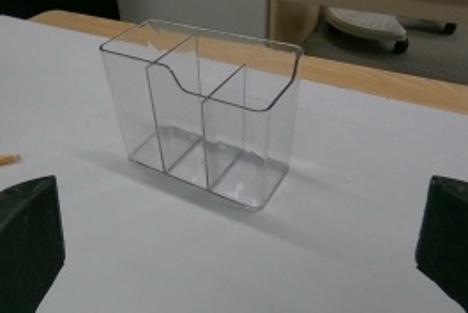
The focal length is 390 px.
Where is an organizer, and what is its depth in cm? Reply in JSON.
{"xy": [207, 114], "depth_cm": 24.1}
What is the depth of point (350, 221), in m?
0.262
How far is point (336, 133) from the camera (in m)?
0.336
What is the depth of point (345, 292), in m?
0.223
